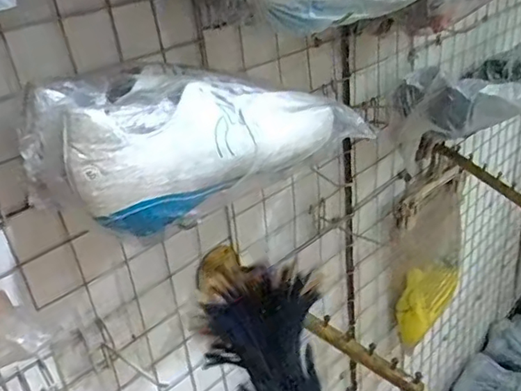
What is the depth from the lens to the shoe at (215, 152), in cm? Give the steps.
Edges: (29, 203), (373, 129)
Physical size across the line of sight ≈ 28.9 cm
Size in pixels = √((373 - 29)² + (203 - 129)²) = 352 px
Focal length ≈ 550 px
Distance = focal length · physical size / size in pixels = 550 · 28.9 / 352 = 45.2 cm
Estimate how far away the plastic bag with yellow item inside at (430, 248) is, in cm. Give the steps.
Edges: (456, 166), (407, 351)
Physical size across the line of sight ≈ 39.7 cm
Size in pixels = √((456 - 407)² + (351 - 166)²) = 191 px
Distance = focal length · physical size / size in pixels = 550 · 39.7 / 191 = 114.3 cm
